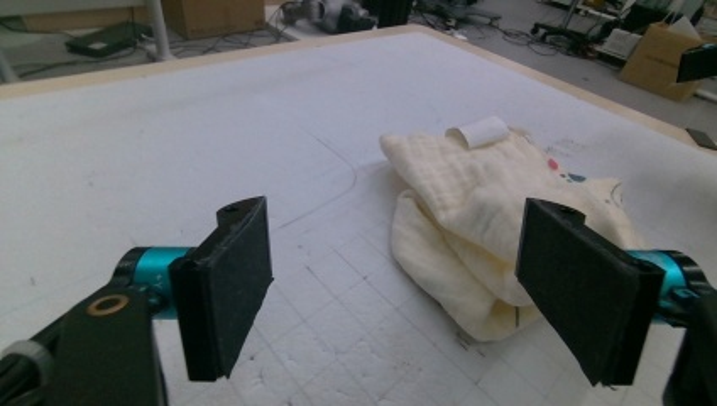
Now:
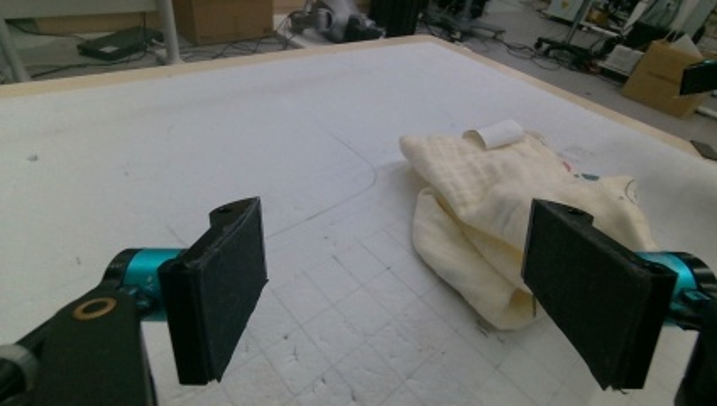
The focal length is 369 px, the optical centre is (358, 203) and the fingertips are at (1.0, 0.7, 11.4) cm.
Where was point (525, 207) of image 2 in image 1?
[507, 212]
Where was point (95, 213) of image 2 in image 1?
[54, 228]
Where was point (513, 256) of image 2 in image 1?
[493, 263]
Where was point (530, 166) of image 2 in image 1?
[512, 168]
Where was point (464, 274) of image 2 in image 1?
[443, 283]
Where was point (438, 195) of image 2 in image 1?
[418, 198]
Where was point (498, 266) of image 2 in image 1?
[478, 274]
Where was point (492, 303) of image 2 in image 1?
[472, 314]
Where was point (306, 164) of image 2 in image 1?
[284, 168]
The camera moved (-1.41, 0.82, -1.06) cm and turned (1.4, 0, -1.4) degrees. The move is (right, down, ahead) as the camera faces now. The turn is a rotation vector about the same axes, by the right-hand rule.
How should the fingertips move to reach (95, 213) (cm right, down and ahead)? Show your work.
Same point in image 1: (54, 228)
Lens distortion: small
With the camera's turn undone = (54, 228) rotated by (-1.4, 0, 1.4) degrees = (53, 230)
Shift in x = 53 - 95 = -42 px
Pixels from centre = 53 - 358 = -305 px
Depth = (focal length × move right - pixels from centre × move ahead) / shift = (369 × (-1.41) - (-305) × (-1.06)) / (-42) = (-520.29 - 323.3) / (-42) = -843.59 / (-42) = 20.1 cm
Right of the camera ≈ -14.5 cm
Down from the camera ≈ 0.6 cm
From the fingertips = (right, down, depth) - fingertips = (-14.5, 0.6, 20.1) - (1.0, 0.7, 11.4) = (-15.5, -0.1, 8.7) cm
Between the fingers? no
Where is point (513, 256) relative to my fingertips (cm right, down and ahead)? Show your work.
Same point in image 1: (493, 263)
Lens distortion: small
With the camera's turn undone = (493, 263) rotated by (-1.4, 0, 1.4) degrees = (492, 276)
Shift in x = 492 - 513 = -21 px
Pixels from centre = 492 - 358 = 134 px
Depth = (focal length × move right - pixels from centre × move ahead) / shift = (369 × (-1.41) - 134 × (-1.06)) / (-21) = (-520.29 - (-142.04)) / (-21) = -378.25 / (-21) = 18.0 cm
Right of the camera = (x - centre x) × depth / focal length = (513 - 358) × 18.0 / 369 = 7.6 cm
Down from the camera = (y - centre y) × depth / focal length = (256 - 203) × 18.0 / 369 = 2.6 cm
From the fingertips = (right, down, depth) - fingertips = (7.6, 2.6, 18.0) - (1.0, 0.7, 11.4) = (6.6, 1.9, 6.6) cm
Between the fingers? no
